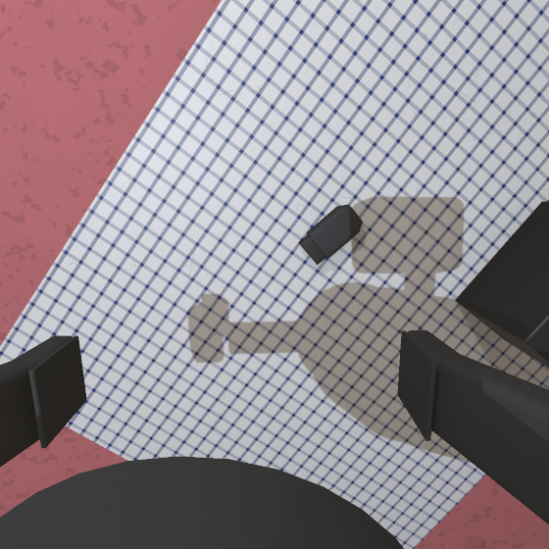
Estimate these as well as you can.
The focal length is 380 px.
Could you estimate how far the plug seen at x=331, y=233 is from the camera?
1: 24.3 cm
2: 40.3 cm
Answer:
1: 24.3 cm
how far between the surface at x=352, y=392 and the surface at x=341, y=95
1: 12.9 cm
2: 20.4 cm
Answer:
2: 20.4 cm
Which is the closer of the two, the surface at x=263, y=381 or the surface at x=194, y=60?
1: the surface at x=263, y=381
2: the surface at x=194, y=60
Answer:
2: the surface at x=194, y=60
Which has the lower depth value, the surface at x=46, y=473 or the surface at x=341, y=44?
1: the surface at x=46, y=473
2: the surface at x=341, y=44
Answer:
2: the surface at x=341, y=44
